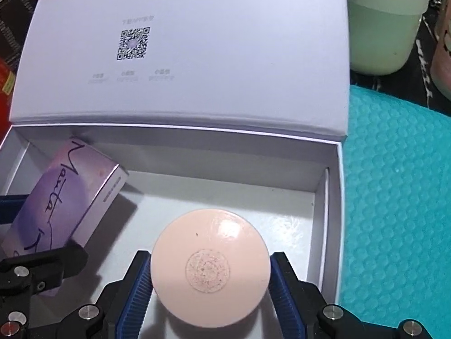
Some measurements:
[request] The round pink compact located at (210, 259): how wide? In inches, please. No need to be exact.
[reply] Somewhere near 2 in.
